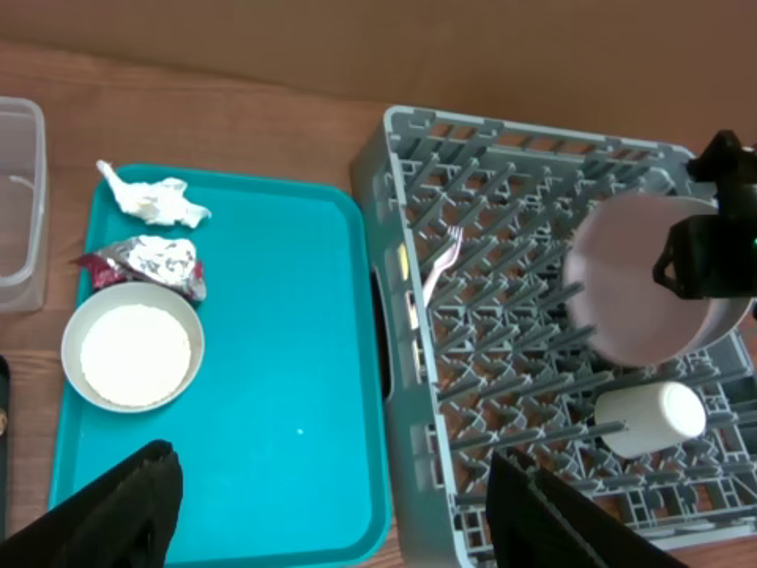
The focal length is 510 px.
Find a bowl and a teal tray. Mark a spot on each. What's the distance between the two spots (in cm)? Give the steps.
Bowl: pixel (133, 292), depth ≈ 48.1 cm
Teal tray: pixel (273, 425), depth ≈ 50.6 cm
Offset in the image plane ≈ 18.4 cm
Depth offset = 50.6 - 48.1 = 2.5 cm
Straight-line distance = √(offset in the image plane² + depth offset²) = √(18.4² + 2.5²) = 18.6 cm
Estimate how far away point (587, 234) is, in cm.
61.1
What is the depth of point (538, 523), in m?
0.075
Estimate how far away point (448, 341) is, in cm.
58.3
